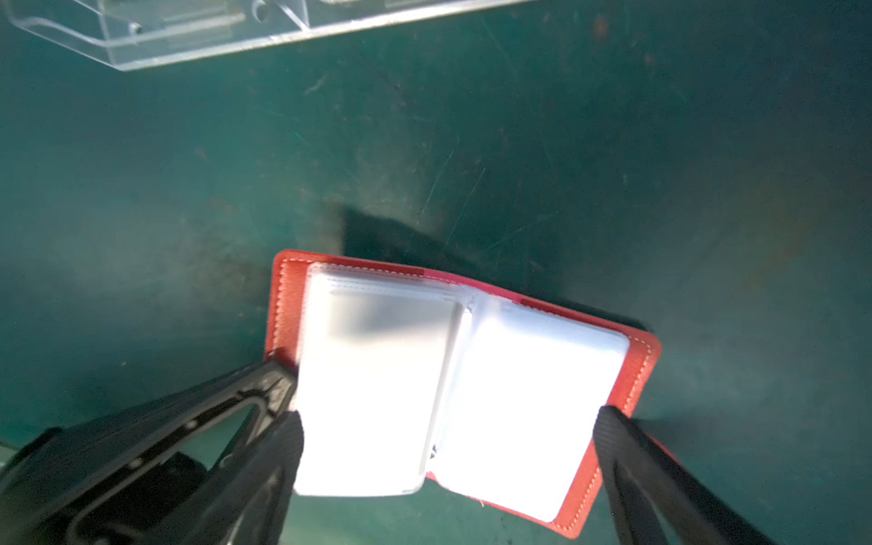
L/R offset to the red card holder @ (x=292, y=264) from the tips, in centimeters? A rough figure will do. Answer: left by 7 cm
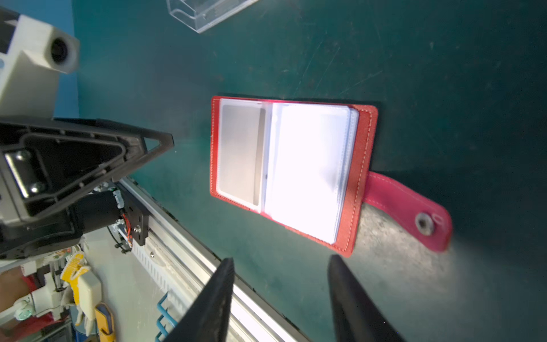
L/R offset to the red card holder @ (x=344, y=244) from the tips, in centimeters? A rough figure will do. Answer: right by 5 cm
